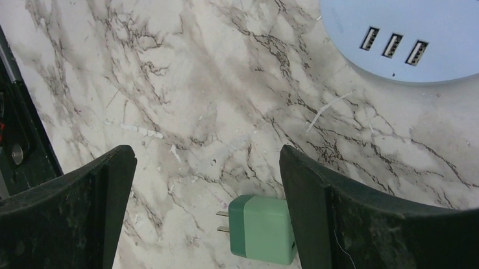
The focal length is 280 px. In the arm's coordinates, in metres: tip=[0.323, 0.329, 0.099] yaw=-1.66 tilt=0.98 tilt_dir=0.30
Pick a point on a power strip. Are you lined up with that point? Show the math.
Power strip: pixel (405, 4)
Spot straight below the gripper: (262, 138)
Gap right in the image ~ 0.093 m
Gap up in the image ~ 0.076 m
Image right, in the arm's axes = (cos(yaw), sin(yaw)) = (cos(-1.66), sin(-1.66)) = (-0.089, -0.996)
Image up, in the arm's axes = (-sin(yaw), cos(yaw)) = (0.996, -0.089)
Move = gap right * image right + gap up * image up = 0.093 * (-0.089, -0.996) + 0.076 * (0.996, -0.089) = (0.067, -0.099) m
New position = tip + move = (0.323, 0.329) + (0.067, -0.099) = (0.390, 0.230) m
Length of the move = sqrt(0.067**2 + (-0.099)**2) = 0.120 m
Lined up (within 0.02 m)? 0.120 >= 0.02, so no
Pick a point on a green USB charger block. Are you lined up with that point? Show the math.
Green USB charger block: pixel (259, 229)
Spot straight below the gripper: (262, 138)
Gap right in the image ~ 0.006 m
Gap up in the image ~ -0.062 m
Image right, in the arm's axes = (cos(yaw), sin(yaw)) = (cos(-1.66), sin(-1.66)) = (-0.089, -0.996)
Image up, in the arm's axes = (-sin(yaw), cos(yaw)) = (0.996, -0.089)
Move = gap right * image right + gap up * image up = 0.006 * (-0.089, -0.996) + (-0.062) * (0.996, -0.089) = (-0.062, 0.000) m
New position = tip + move = (0.323, 0.329) + (-0.062, 0.000) = (0.261, 0.329) m
Length of the move = sqrt((-0.062)**2 + 0.000**2) = 0.062 m
Lined up (within 0.02 m)? 0.062 >= 0.02, so no
